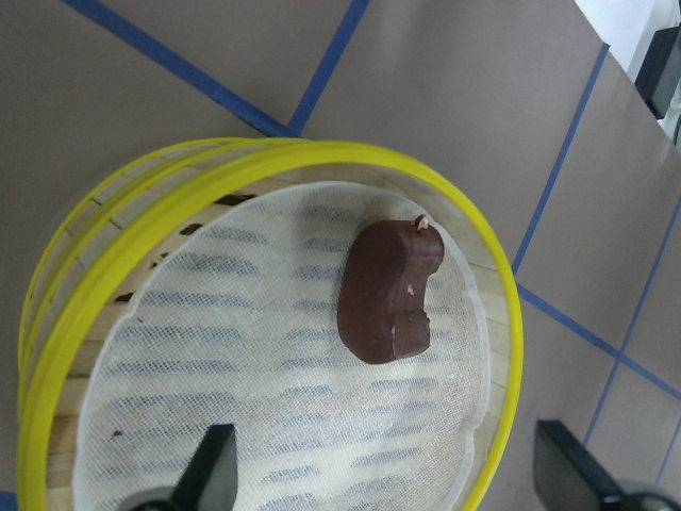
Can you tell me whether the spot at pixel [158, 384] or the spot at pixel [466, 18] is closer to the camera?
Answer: The spot at pixel [158, 384]
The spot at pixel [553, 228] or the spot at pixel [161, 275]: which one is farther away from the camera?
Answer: The spot at pixel [553, 228]
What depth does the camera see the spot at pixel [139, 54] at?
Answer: Approximately 9.7 in
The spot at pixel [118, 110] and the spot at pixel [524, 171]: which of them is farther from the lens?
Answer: The spot at pixel [524, 171]
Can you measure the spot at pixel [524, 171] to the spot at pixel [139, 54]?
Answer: Approximately 12.1 in
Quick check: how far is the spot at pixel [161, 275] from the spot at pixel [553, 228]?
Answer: Approximately 14.9 in
